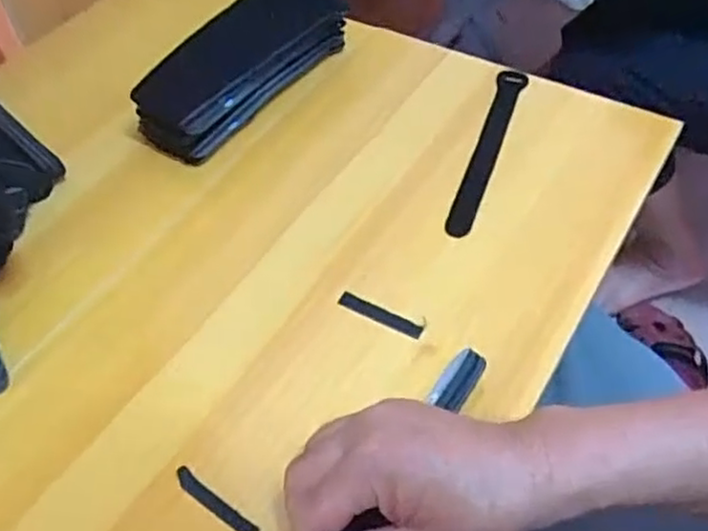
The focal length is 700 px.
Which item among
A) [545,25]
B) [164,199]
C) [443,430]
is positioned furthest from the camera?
[545,25]

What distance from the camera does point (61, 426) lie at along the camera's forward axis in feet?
1.475

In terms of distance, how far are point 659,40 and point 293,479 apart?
691mm

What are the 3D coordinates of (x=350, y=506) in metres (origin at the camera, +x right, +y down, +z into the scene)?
(-0.002, 0.112, 0.333)

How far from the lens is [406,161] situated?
1.806 feet

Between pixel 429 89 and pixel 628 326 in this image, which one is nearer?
pixel 429 89

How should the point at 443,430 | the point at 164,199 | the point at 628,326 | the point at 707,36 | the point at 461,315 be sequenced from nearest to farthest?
the point at 443,430
the point at 461,315
the point at 164,199
the point at 707,36
the point at 628,326

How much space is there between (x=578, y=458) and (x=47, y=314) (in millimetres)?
359

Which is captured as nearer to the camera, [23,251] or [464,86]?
[23,251]

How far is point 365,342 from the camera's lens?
45.9 centimetres

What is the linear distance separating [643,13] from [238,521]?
3.164 ft

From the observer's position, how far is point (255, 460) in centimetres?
41.4

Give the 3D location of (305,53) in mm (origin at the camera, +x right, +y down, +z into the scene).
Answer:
(-42, -183, 590)

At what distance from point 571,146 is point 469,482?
1.074 ft

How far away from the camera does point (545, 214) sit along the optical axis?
0.520 meters

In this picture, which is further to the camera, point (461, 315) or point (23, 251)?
point (23, 251)

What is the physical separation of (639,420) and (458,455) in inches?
3.63

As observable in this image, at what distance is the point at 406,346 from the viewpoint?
17.97 inches

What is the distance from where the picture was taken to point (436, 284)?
483 millimetres

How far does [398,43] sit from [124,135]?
26.7 centimetres

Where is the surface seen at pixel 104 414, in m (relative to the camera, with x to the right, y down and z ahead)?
(-0.164, 0.098, 0.464)

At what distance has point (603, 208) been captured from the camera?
0.519 m

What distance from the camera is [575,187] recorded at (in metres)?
0.531
